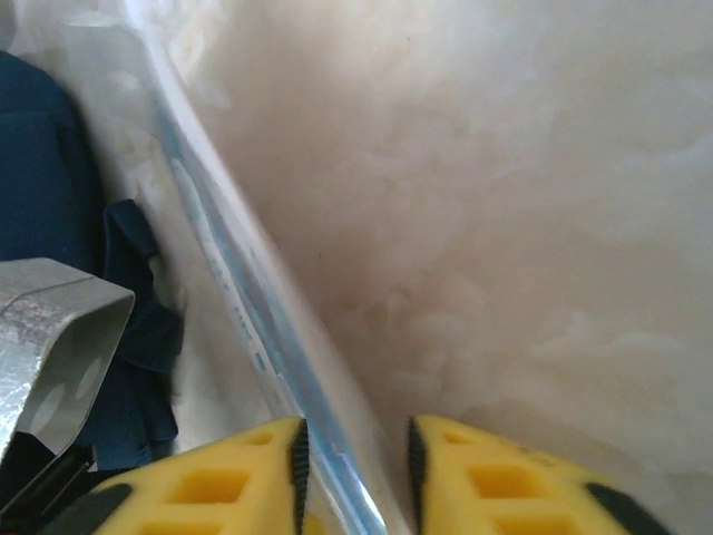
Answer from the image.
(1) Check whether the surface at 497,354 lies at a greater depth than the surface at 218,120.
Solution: No.
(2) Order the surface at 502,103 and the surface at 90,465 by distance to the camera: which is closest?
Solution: The surface at 502,103.
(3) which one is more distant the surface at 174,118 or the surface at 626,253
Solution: The surface at 174,118.
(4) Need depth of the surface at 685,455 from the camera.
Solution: 0.074 metres.
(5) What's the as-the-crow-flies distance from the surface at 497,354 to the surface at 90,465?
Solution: 0.141 metres.
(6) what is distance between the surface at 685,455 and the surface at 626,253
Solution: 0.036 metres.
